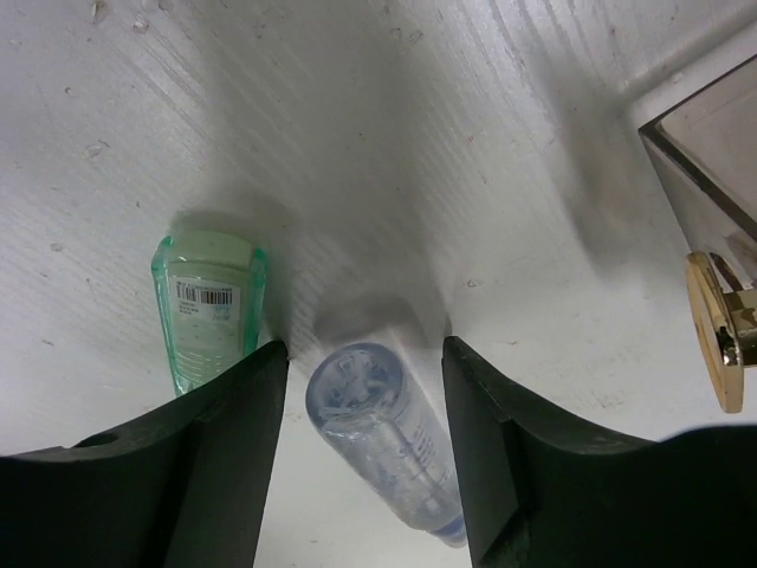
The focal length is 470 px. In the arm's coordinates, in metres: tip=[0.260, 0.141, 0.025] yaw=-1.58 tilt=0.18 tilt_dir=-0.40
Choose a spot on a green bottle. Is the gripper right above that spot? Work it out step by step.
Green bottle: at (208, 275)
Spot straight below the gripper: (364, 347)
Gap right in the image: about -0.036 m
Gap up in the image: about 0.043 m
Image right, in the arm's axes = (cos(yaw), sin(yaw)) = (cos(-1.58), sin(-1.58)) = (-0.009, -1.000)
Image up, in the arm's axes = (-sin(yaw), cos(yaw)) = (1.000, -0.009)
Move = gap right * image right + gap up * image up = -0.036 * (-0.009, -1.000) + 0.043 * (1.000, -0.009) = (0.043, 0.036) m
Goal = tip + move = (0.260, 0.141) + (0.043, 0.036) = (0.303, 0.177) m
Length of the move = sqrt(0.043^2 + 0.036^2) = 0.056 m
Lined up (within 0.02 m)? 0.056 >= 0.02, so no
